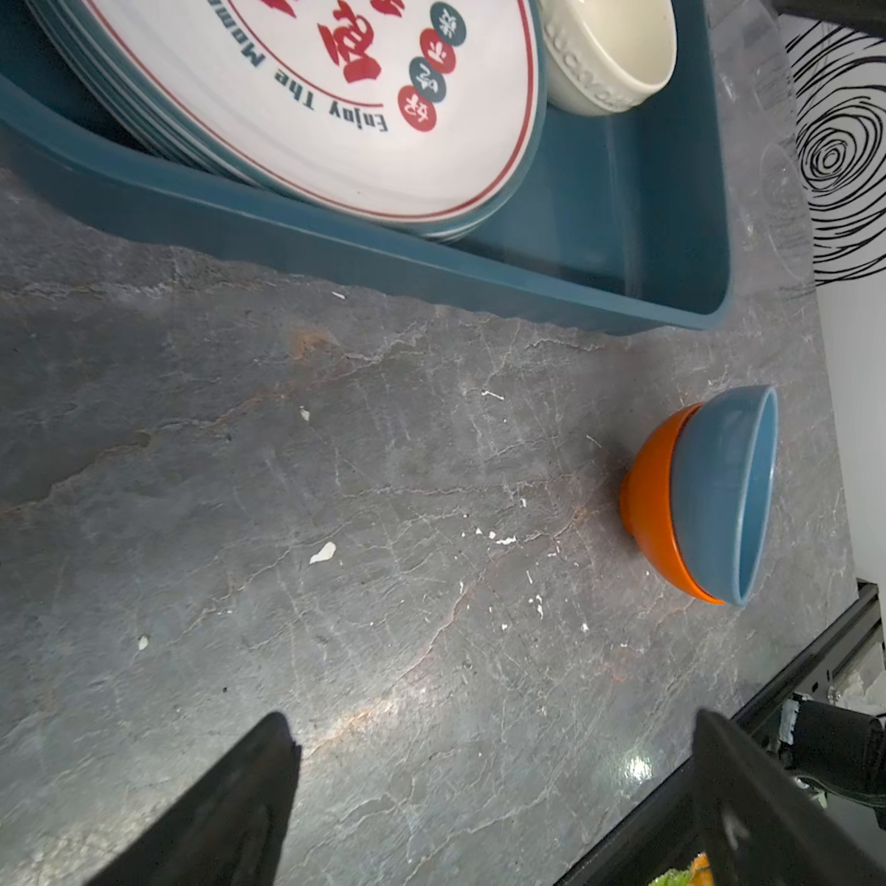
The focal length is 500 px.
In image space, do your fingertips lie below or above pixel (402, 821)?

above

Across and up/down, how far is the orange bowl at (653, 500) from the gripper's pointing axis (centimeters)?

9.1 to the right and 6.0 down

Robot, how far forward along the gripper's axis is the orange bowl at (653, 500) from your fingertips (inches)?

6.8

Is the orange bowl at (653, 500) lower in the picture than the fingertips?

no

